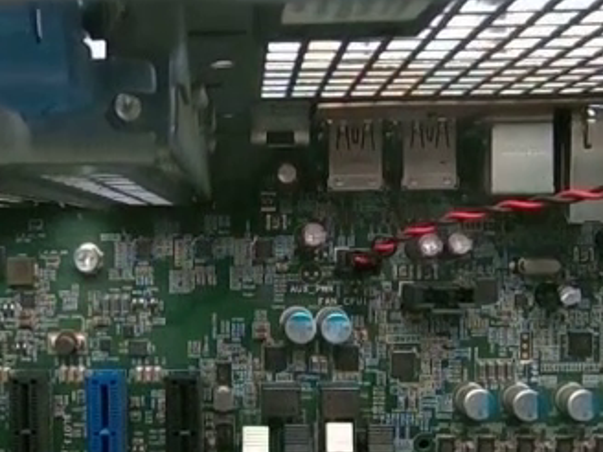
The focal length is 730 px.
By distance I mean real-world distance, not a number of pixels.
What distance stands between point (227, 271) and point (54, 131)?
113 mm

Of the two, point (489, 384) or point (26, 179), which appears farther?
point (489, 384)

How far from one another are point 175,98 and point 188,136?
18 mm

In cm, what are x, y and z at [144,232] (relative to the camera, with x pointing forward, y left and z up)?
(18.9, 4.2, -0.2)

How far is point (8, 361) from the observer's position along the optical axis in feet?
0.61

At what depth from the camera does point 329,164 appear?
178 mm

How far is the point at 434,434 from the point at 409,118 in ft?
0.28

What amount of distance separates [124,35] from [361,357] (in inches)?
5.18

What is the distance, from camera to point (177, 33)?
0.271 feet

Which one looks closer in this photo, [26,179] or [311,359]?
[26,179]

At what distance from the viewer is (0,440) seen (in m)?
0.18

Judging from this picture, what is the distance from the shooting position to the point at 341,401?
18.7 centimetres

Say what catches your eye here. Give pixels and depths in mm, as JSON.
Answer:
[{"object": "motherboard", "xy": [179, 318], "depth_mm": 189}]

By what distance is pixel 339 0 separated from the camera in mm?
46

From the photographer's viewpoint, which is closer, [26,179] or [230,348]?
[26,179]

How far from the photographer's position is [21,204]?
0.18m

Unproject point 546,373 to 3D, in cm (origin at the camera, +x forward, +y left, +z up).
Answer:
(19.7, -6.4, -3.9)

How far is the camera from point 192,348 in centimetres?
19.0
